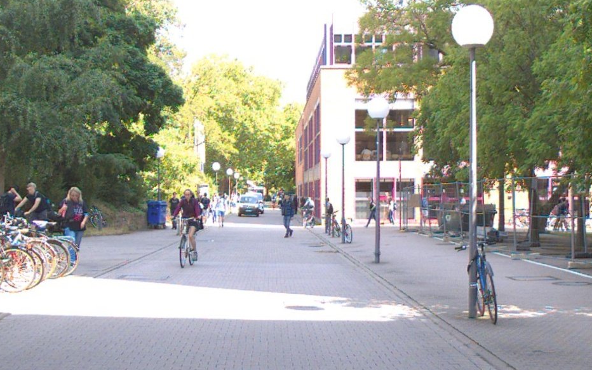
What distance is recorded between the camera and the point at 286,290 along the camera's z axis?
1819 centimetres

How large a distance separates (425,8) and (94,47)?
14.8m

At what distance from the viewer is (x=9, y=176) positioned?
40.8 meters

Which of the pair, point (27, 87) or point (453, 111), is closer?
point (27, 87)

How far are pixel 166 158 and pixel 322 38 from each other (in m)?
12.0

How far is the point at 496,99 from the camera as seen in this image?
105 ft

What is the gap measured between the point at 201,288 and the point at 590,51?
7.97m

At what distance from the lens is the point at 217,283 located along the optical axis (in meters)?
19.4

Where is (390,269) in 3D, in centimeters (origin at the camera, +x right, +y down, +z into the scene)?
(215, 183, 2321)

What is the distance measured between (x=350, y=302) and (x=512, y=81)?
1472cm

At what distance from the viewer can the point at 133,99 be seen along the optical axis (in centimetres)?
4376

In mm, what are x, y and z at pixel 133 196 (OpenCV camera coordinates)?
(-7843, 499, 49294)

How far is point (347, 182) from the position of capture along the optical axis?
2462 inches

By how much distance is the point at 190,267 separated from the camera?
23.6 m

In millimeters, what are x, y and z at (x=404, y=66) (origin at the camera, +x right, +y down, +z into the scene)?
(5054, -5235, 47609)

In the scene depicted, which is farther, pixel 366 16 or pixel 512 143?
pixel 366 16

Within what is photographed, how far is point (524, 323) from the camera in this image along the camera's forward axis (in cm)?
1293

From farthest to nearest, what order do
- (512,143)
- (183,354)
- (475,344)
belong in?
(512,143), (475,344), (183,354)

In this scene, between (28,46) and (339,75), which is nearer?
(28,46)

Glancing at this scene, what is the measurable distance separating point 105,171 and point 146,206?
4581 millimetres

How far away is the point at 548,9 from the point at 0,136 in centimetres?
1762

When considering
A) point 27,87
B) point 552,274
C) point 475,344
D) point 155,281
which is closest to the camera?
point 475,344

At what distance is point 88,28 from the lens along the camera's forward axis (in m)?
42.7
